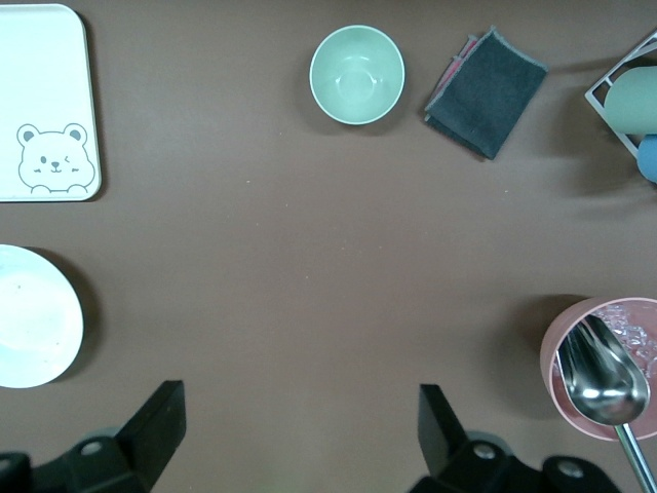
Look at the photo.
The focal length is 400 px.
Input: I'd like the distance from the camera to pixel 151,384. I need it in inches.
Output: The depth is 25.1in.
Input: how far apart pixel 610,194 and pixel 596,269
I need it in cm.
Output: The distance is about 11.0cm.
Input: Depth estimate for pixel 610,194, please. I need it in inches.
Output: Its depth is about 22.2in.
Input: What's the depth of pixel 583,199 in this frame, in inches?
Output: It's about 22.3in away.
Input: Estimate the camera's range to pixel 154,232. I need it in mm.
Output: Close to 597mm.
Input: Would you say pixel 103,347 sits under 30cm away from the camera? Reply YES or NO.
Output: NO
